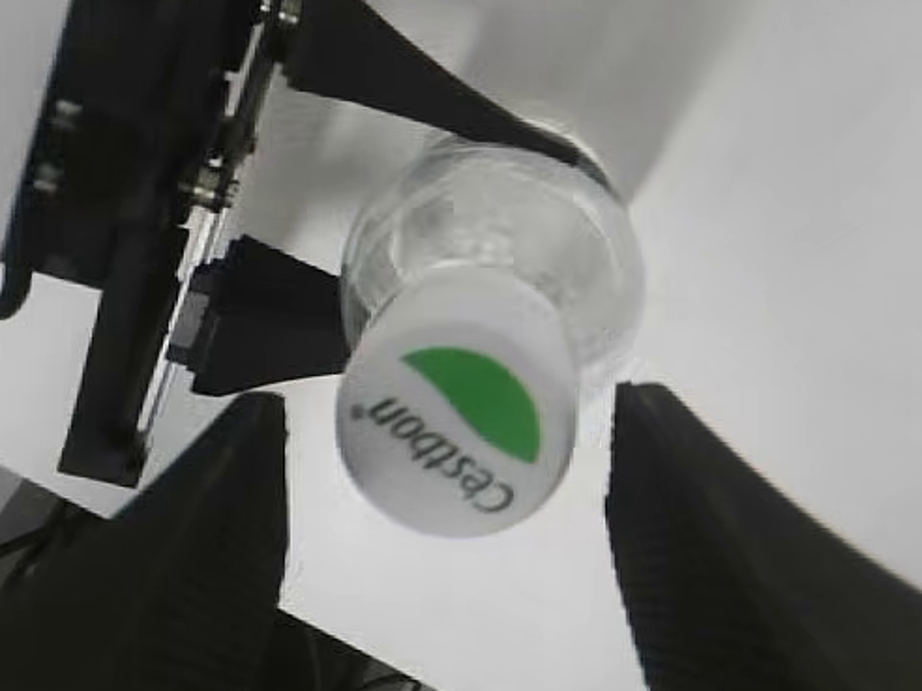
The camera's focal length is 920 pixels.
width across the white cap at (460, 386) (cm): 2.8
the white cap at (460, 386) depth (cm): 10.8
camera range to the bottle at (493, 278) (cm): 11.7
